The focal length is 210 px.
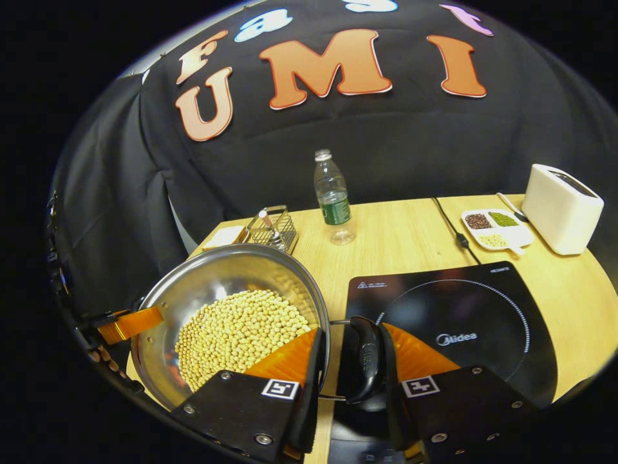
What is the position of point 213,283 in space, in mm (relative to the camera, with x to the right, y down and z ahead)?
(-143, 83, 272)

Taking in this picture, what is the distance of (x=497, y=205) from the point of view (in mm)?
401

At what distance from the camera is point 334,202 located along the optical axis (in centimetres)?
40.2

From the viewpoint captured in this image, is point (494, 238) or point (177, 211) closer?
point (494, 238)

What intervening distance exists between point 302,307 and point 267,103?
640mm

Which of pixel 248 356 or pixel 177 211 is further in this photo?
pixel 177 211

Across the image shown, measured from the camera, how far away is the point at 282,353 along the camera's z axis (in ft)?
0.33

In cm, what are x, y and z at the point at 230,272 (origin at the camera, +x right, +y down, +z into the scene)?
(-11.2, 6.3, 27.1)

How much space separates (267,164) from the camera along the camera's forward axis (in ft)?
2.15

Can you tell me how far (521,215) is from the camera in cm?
32.0

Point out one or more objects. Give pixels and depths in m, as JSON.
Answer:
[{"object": "pot", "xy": [230, 309], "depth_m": 0.248}, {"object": "induction cooktop", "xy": [449, 322], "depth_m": 0.181}]

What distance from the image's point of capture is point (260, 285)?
26.1 cm

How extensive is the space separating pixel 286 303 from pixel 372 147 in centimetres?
53.8

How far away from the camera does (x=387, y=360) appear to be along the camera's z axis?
8.1cm

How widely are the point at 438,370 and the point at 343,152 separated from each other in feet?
2.05

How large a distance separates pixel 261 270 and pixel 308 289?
98 mm

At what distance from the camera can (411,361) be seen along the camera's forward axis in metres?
0.07

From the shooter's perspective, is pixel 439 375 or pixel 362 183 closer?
pixel 439 375
